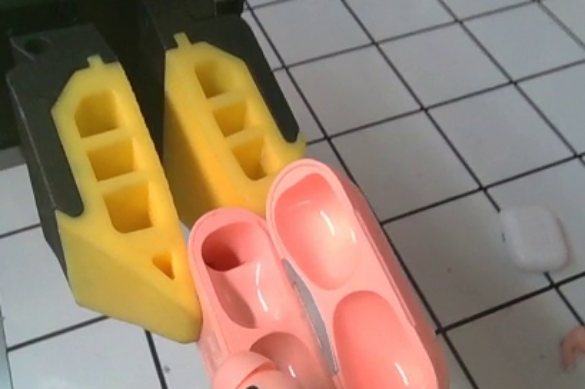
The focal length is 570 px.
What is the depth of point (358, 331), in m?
0.113
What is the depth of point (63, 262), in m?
0.131
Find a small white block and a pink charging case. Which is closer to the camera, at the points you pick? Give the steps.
Small white block: pixel (531, 229), depth ~ 44.0 cm
Pink charging case: pixel (302, 288), depth ~ 12.0 cm
Comparison: 12.0 < 44.0
Closer: pink charging case
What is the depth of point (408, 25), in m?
0.597
